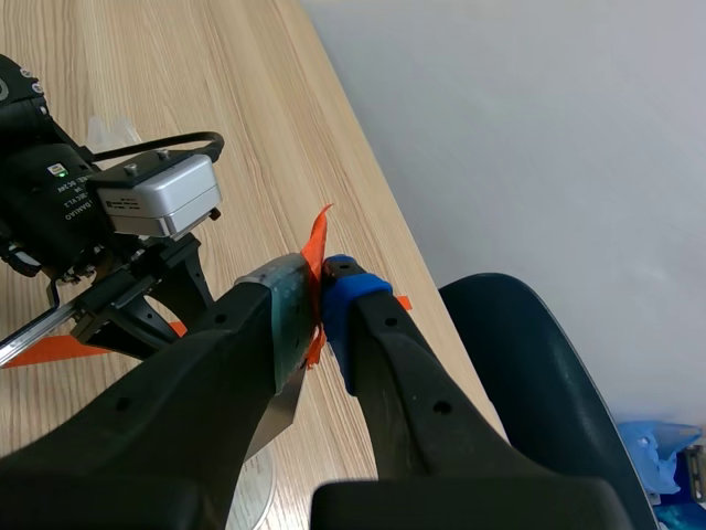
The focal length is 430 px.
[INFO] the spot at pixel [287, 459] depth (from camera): 37.7 cm
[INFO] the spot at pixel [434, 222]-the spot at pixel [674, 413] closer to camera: The spot at pixel [434, 222]
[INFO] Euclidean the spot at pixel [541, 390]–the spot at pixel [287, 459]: 35.9 cm
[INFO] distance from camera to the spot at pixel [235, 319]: 8.8 cm
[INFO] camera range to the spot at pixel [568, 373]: 57.1 cm
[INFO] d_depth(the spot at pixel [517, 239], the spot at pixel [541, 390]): 58.4 cm
